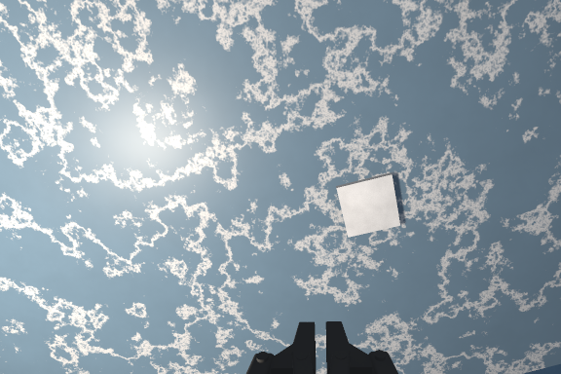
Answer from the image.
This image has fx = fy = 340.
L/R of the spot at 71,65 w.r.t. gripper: left
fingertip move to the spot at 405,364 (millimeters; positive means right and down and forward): (+139, +281, +285)
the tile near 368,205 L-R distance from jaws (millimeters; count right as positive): +63
